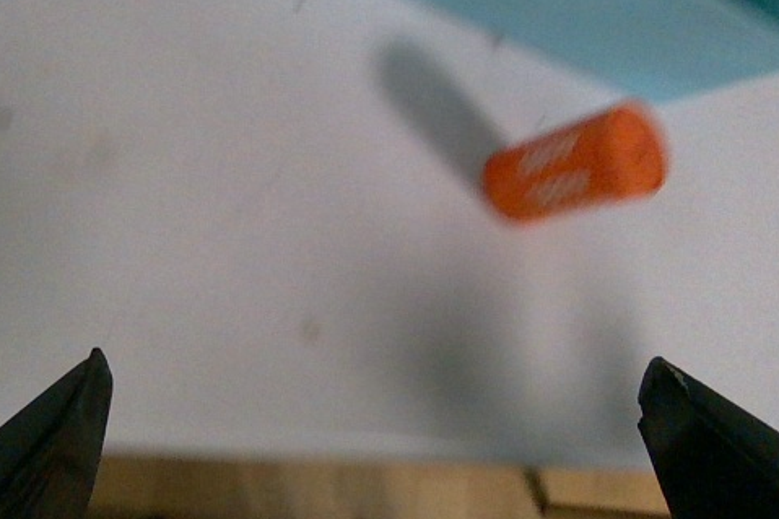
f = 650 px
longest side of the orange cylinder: 0.09 meters
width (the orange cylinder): 0.04 meters
